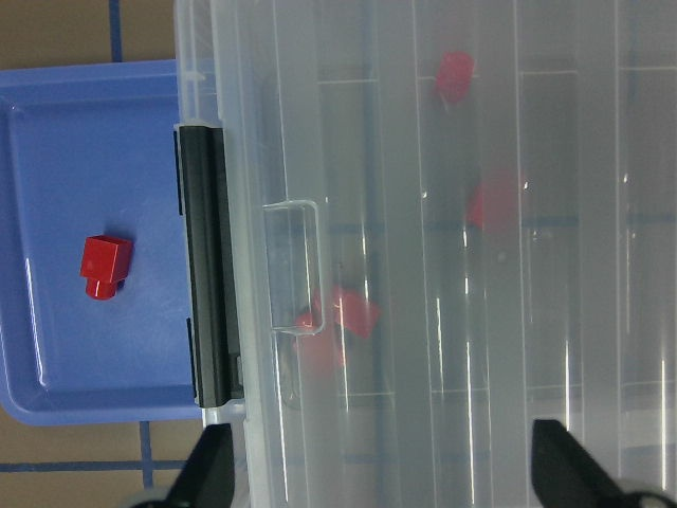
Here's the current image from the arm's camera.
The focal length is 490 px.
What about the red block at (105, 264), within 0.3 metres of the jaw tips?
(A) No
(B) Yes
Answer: (A)
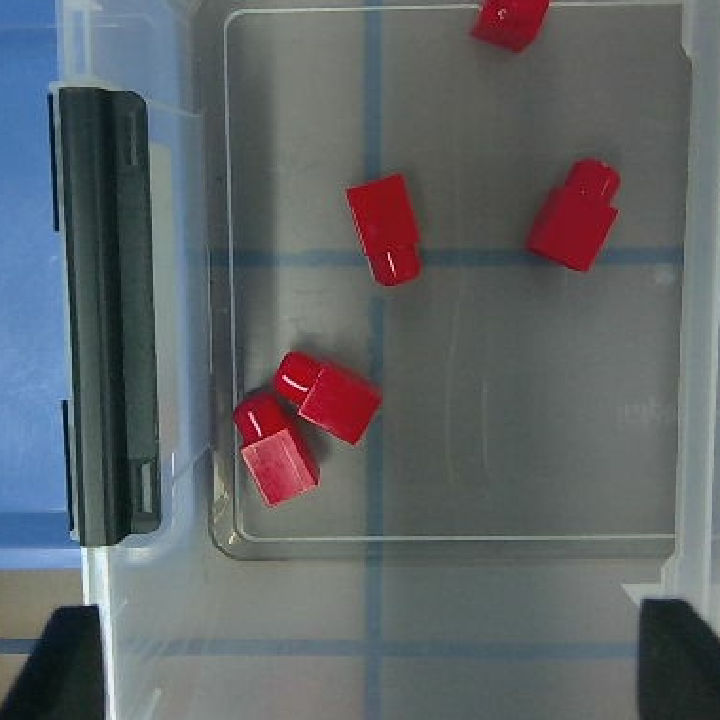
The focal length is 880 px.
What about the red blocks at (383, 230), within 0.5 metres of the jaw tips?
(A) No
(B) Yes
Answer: (B)
